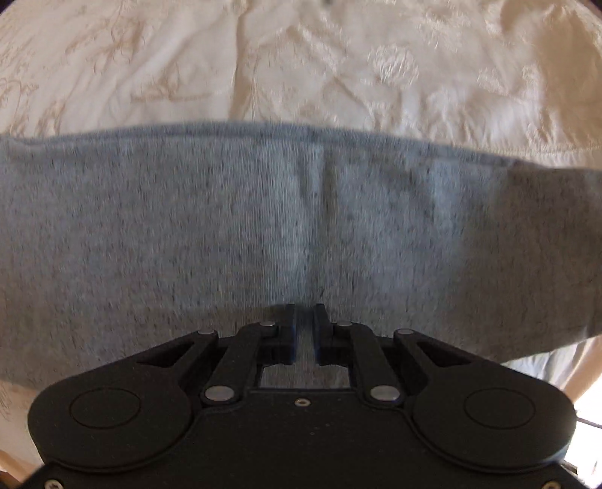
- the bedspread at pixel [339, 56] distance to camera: 7.5in
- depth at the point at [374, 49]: 7.7in
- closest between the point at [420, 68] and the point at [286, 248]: the point at [286, 248]
